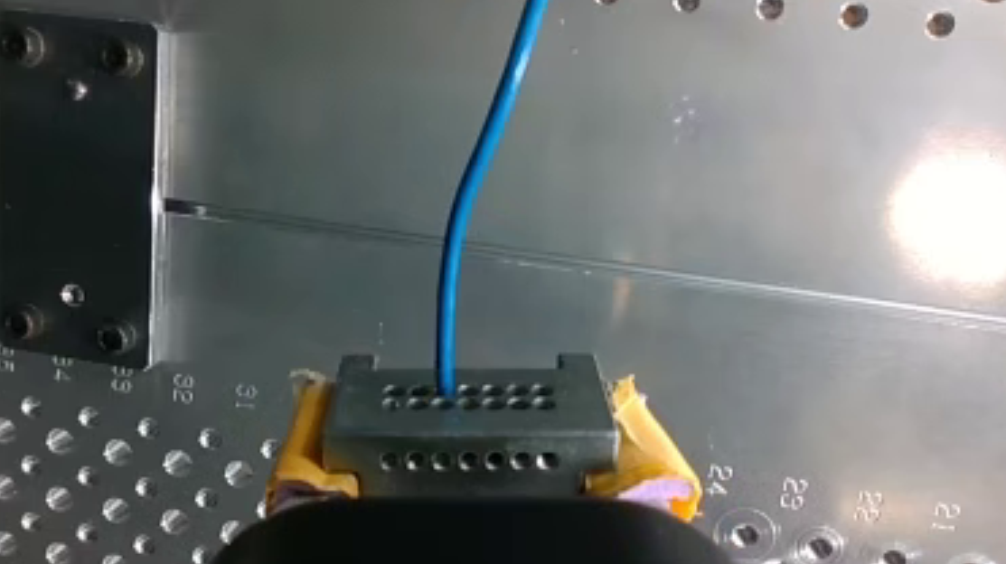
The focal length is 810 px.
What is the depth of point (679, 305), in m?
0.221
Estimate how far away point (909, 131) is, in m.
0.203
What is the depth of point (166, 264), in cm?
24.3
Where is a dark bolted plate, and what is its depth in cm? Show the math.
Location: (79, 185)
Edge pixels: (73, 355), (79, 17)
Span in the image = sqrt((79 - 73)^2 + (355 - 17)^2) = 338 px
Physical span ≈ 9.8 cm
Depth = focal length * physical span / span in the image = 810 * 9.8 / 338 = 23.5 cm
